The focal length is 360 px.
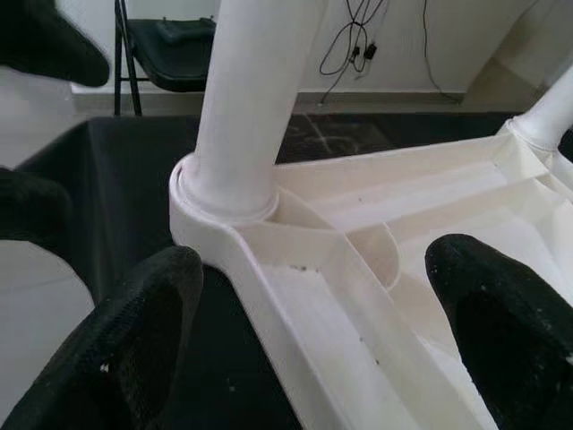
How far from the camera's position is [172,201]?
21.2cm

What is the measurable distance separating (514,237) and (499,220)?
0.020 meters

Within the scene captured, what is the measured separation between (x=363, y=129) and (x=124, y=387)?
0.375 m

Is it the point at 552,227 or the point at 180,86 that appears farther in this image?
the point at 180,86

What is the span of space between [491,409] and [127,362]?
0.249 ft

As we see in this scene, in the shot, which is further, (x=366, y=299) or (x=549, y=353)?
(x=366, y=299)

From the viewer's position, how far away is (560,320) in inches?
2.53

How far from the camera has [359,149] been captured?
0.363 meters

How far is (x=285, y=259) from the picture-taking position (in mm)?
218

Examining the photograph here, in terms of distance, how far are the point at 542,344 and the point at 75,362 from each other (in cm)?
7.8

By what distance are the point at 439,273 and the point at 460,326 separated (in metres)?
0.015

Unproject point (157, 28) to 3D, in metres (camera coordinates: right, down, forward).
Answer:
(-0.334, -0.469, 0.912)

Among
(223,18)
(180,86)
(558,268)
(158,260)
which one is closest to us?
(158,260)

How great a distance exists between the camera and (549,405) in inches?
2.41

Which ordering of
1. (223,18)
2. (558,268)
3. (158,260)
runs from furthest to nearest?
(558,268)
(223,18)
(158,260)

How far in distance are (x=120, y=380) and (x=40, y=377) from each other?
0.016 meters

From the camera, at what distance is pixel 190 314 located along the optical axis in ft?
0.304

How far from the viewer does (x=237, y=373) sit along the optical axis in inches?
7.15

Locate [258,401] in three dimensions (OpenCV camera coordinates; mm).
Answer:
(-15, 92, 176)

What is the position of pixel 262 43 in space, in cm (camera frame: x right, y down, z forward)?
(-1.2, -7.7, 16.5)

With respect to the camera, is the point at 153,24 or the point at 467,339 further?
the point at 153,24

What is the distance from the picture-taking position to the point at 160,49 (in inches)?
35.14

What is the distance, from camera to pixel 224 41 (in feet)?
0.560
